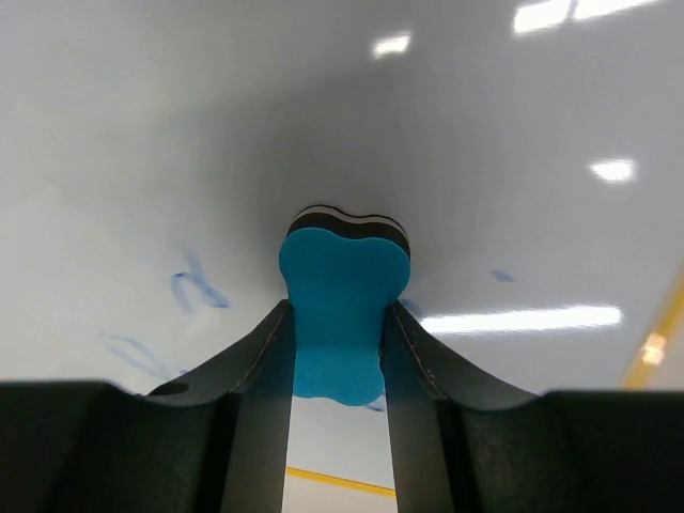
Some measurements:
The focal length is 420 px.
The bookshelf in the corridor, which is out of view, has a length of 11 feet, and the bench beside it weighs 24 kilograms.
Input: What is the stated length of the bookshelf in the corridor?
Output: The stated length of the bookshelf is 11 feet.
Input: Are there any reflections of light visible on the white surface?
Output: Yes, several bright reflections are visible on the white surface.
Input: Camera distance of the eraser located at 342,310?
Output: 13.3 cm.
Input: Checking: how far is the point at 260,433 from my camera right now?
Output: 8.1 cm.
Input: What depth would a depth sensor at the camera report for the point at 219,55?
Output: 12.6 cm.
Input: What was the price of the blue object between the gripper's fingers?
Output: The photo cannot show its price.
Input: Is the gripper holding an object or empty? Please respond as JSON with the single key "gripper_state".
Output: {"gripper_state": "holding an object"}
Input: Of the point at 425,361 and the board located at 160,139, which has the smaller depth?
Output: The point at 425,361.
